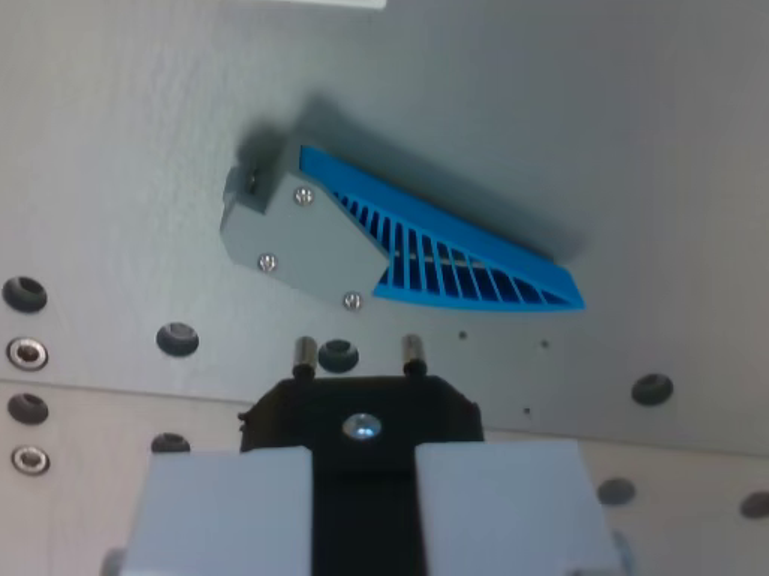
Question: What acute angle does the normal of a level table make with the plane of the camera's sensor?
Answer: 59°

